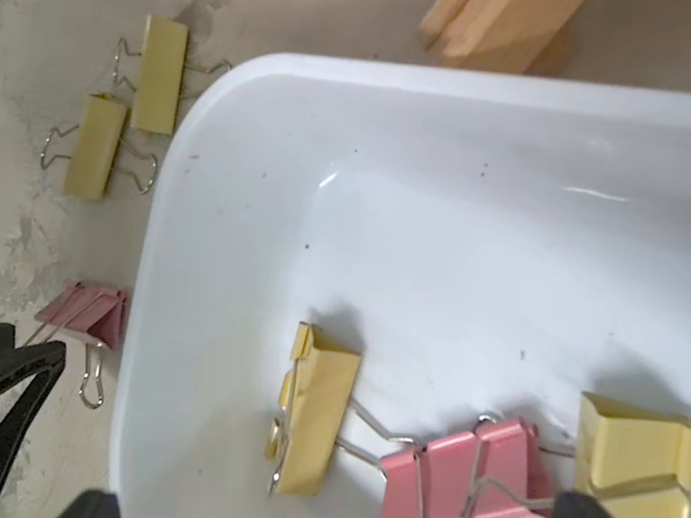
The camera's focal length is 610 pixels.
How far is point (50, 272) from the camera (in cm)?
36.4
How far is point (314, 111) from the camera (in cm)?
19.8
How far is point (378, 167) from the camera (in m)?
0.225
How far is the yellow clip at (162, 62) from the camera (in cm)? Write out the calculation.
Physical size ~ 5.1 cm
Edges: (151, 131), (169, 20)
Size in the image = sqrt((169 - 151)**2 + (131 - 20)**2) = 112 px
Depth = focal length * physical size / size in the image = 610 * 5.1 / 112 = 27.8 cm
